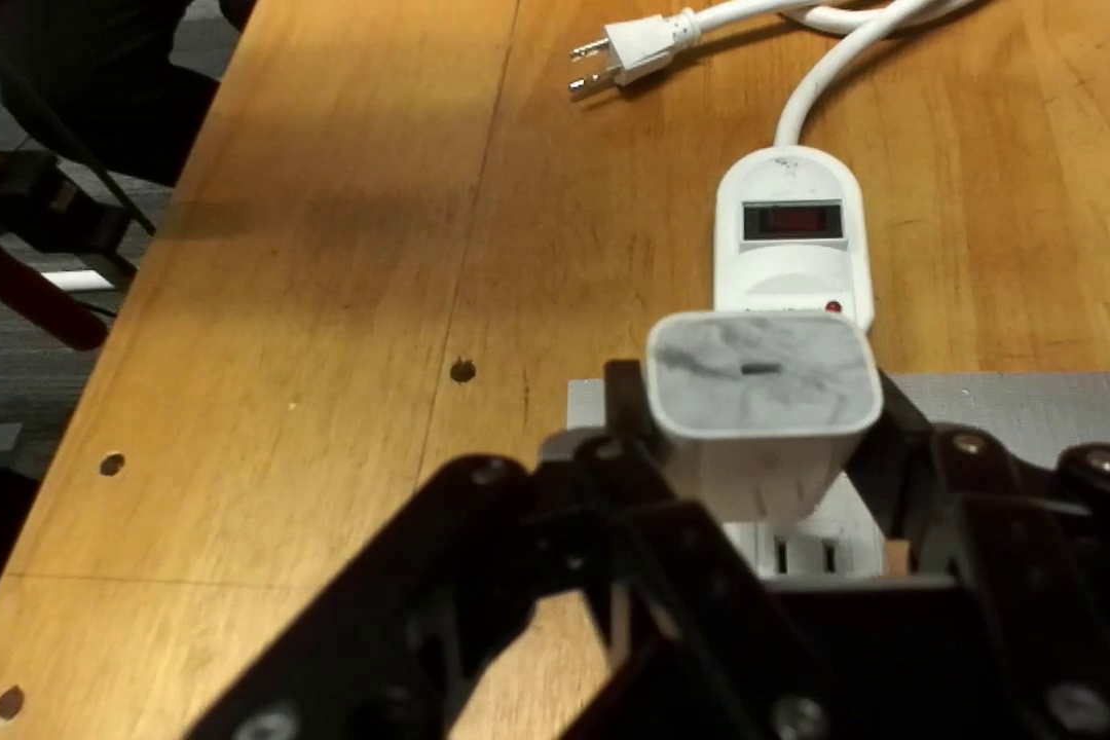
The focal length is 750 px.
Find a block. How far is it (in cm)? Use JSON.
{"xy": [763, 380], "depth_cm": 14.2}
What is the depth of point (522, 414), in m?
0.265
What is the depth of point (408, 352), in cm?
28.3
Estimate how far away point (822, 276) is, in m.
0.241
